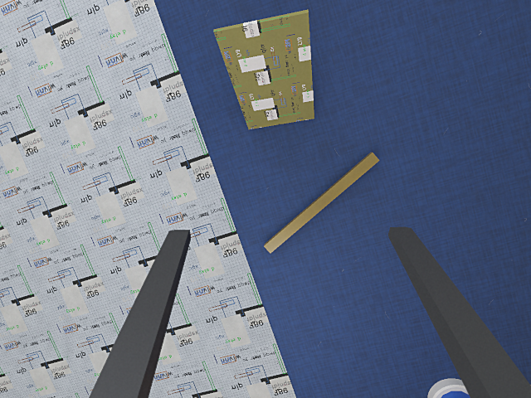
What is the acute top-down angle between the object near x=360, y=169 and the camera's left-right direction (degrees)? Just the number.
43
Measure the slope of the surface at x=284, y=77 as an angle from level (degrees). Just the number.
56
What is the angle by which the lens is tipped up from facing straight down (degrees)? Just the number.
11
